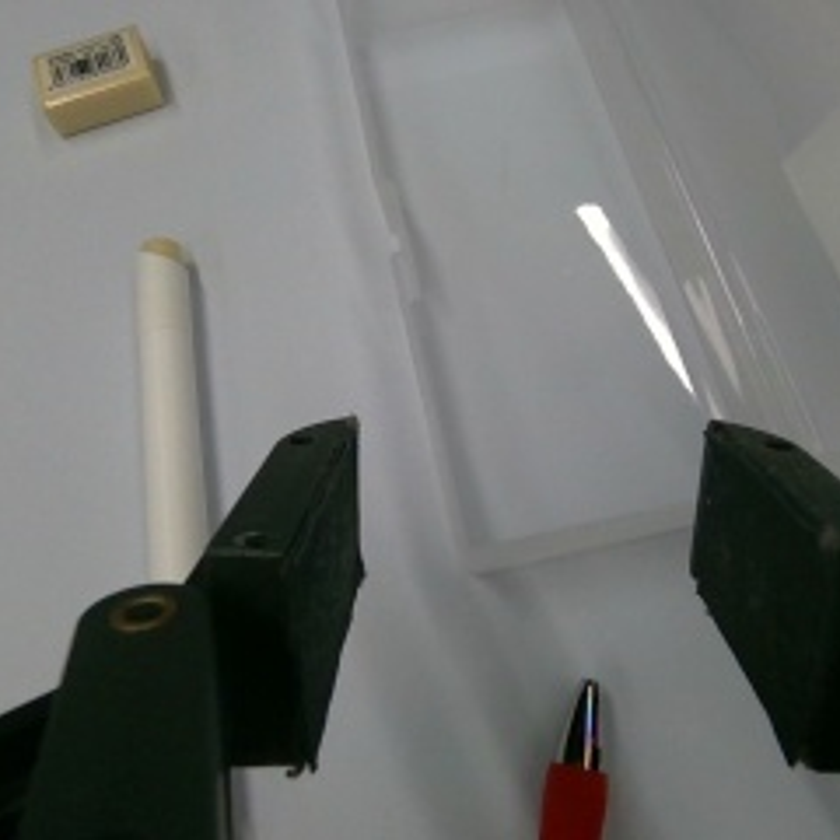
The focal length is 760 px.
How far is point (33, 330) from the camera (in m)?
0.198
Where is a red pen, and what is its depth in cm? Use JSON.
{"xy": [575, 792], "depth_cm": 13.8}
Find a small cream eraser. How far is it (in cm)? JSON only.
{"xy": [96, 82], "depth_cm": 21.7}
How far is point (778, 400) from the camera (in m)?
0.177
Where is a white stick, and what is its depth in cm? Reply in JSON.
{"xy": [162, 295], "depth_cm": 18.7}
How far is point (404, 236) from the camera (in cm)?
20.2
